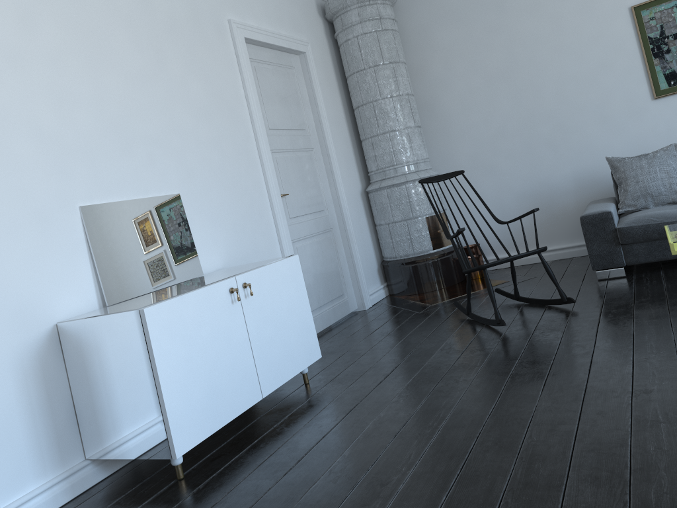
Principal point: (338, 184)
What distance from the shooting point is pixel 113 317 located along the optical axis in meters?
2.42

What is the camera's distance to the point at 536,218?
5447 millimetres

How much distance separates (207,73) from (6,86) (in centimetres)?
147

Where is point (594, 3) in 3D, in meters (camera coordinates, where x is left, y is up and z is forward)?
(-2.23, 1.58, 5.08)

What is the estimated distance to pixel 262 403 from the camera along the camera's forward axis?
10.4ft

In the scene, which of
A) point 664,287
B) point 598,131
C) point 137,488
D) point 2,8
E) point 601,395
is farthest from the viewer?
point 598,131

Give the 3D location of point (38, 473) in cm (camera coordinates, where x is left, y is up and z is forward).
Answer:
(123, -118, 239)

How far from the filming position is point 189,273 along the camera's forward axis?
3319 millimetres

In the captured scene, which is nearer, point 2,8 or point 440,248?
point 2,8

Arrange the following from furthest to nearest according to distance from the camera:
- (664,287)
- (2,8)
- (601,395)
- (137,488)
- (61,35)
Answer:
(664,287) → (61,35) → (2,8) → (137,488) → (601,395)

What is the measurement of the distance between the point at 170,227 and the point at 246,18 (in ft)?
6.46

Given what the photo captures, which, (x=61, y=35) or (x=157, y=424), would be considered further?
(x=61, y=35)

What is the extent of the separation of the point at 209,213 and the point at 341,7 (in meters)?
2.72

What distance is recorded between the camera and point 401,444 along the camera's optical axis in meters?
2.25

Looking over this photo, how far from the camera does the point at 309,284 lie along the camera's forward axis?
4564 millimetres

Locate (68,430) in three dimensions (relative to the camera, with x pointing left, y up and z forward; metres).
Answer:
(1.18, -1.08, 2.54)

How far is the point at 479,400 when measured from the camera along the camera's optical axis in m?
2.51

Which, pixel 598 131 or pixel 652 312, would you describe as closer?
pixel 652 312

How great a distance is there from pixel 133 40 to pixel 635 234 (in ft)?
11.5

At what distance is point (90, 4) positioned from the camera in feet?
10.4

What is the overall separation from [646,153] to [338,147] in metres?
2.57

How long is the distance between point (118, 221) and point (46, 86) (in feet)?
2.44

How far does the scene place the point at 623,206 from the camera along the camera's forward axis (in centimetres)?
448
